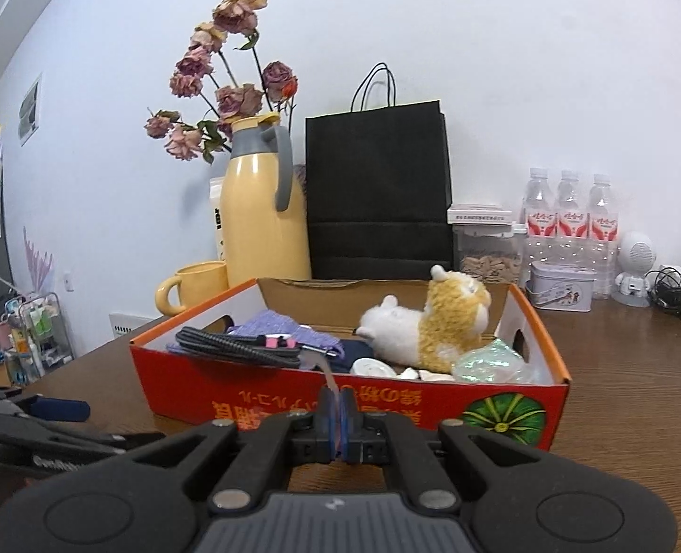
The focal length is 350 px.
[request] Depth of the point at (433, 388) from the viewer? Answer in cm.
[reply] 18.0 cm
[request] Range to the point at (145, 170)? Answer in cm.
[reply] 92.5 cm
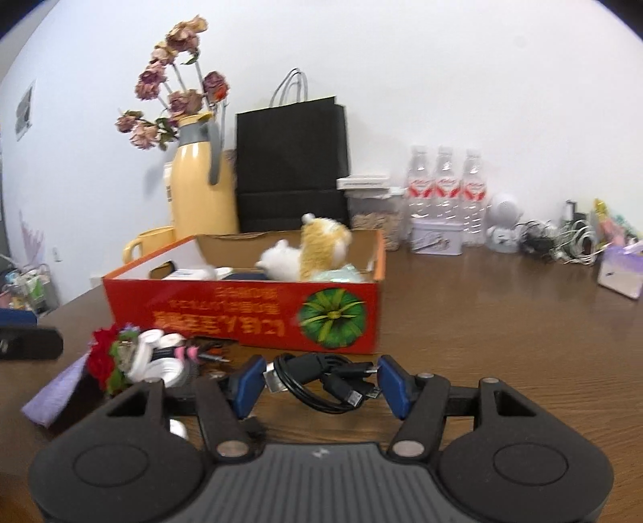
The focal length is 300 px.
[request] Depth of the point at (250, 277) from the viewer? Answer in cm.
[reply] 39.2 cm
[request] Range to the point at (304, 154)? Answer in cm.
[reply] 58.6 cm
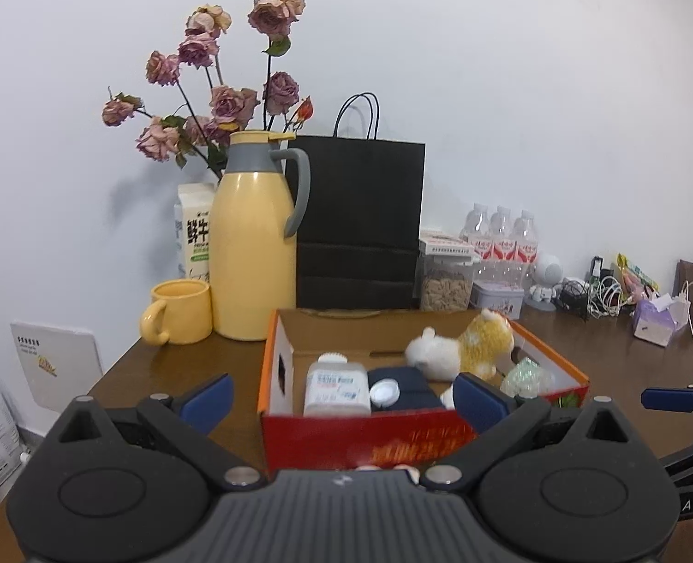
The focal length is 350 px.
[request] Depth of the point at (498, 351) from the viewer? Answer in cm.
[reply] 37.5 cm
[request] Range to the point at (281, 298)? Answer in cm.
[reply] 51.6 cm
